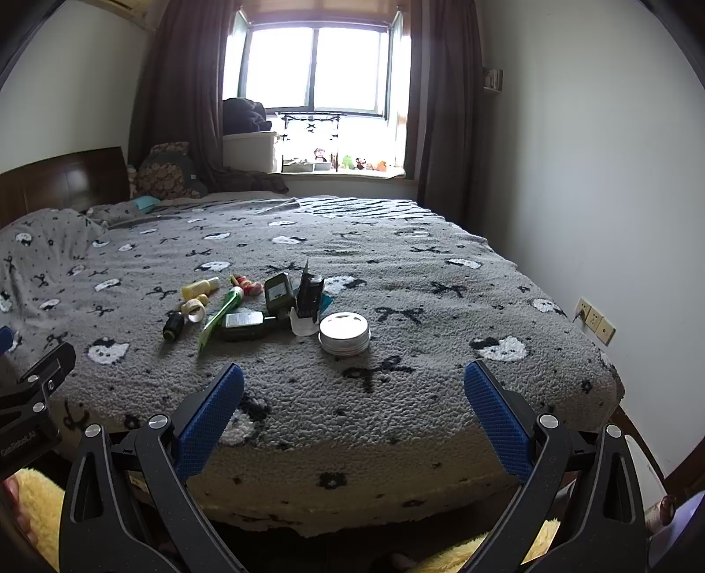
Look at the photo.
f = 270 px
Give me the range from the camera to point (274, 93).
About 78.9 inches

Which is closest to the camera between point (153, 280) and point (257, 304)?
Point (257, 304)

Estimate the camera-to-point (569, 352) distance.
About 13.1 inches

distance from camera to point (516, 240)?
About 57.6 inches

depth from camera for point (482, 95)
About 55.8 inches

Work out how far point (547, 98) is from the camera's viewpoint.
About 36.6 inches

